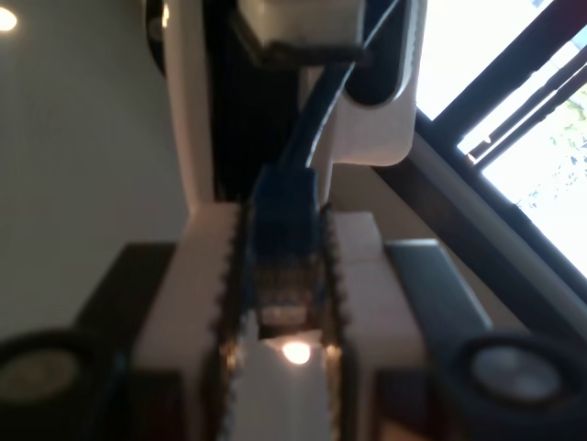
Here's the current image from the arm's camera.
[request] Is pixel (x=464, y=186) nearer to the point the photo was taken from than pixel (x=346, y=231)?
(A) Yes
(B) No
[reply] (B)
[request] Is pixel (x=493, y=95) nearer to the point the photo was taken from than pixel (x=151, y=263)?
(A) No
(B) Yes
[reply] (A)
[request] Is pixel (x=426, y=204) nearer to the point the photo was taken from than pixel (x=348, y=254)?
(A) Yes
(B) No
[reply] (B)
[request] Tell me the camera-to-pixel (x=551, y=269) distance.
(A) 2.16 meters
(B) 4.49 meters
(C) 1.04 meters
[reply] (A)
